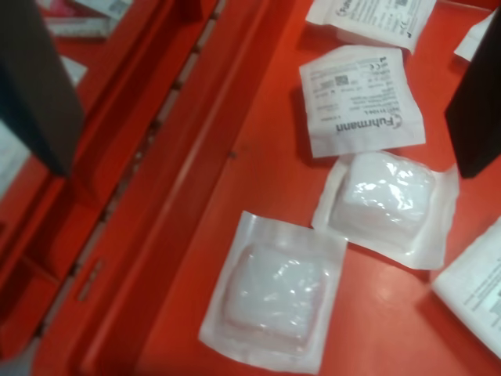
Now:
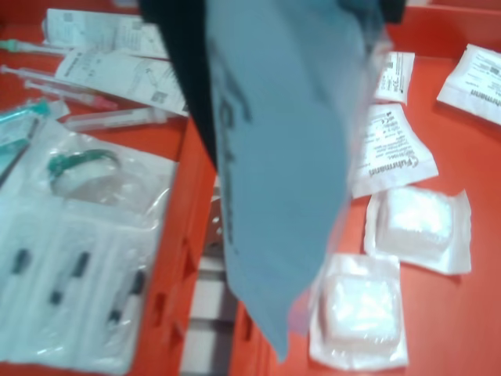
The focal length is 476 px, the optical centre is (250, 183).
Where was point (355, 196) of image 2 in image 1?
[314, 155]
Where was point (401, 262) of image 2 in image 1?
[351, 243]
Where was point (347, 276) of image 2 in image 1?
[273, 247]
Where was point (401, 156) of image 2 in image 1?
[383, 112]
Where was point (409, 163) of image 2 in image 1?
[389, 122]
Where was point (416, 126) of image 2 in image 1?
[420, 83]
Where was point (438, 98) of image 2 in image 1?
[456, 51]
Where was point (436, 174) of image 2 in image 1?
[422, 141]
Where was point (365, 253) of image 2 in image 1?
[311, 227]
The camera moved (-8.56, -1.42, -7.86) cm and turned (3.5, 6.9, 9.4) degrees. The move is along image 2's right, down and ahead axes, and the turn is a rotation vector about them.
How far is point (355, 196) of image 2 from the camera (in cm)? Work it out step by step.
Same point in image 1: (314, 155)
Lens distortion: small
With the camera's turn undone = (314, 155) rotated by (-3.5, -6.9, -9.4) degrees = (253, 179)
Disparity in x = 253 - 355 = -102 px
Pixels from centre = 253 - 250 = 3 px
Depth = (focal length * move right - pixels from centre * move ahead) / disparity = (476 * (-8.56) - 3 * (-7.86)) / (-102) = (-4074.56 - (-23.58)) / (-102) = -4050.98 / (-102) = 39.7 cm
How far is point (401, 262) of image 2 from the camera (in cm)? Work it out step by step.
Same point in image 1: (351, 243)
Lens distortion: small
With the camera's turn undone = (351, 243) rotated by (-3.5, -6.9, -9.4) degrees = (304, 259)
Disparity in x = 304 - 401 = -97 px
Pixels from centre = 304 - 250 = 54 px
Depth = (focal length * move right - pixels from centre * move ahead) / disparity = (476 * (-8.56) - 54 * (-7.86)) / (-97) = (-4074.56 - (-424.44)) / (-97) = -3650.12 / (-97) = 37.6 cm
